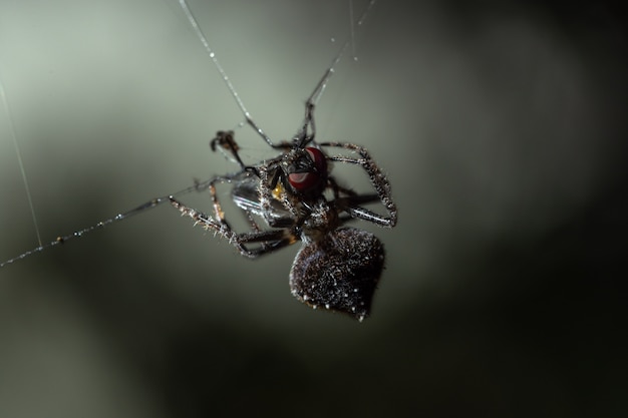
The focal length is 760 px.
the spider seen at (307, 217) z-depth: 5 cm
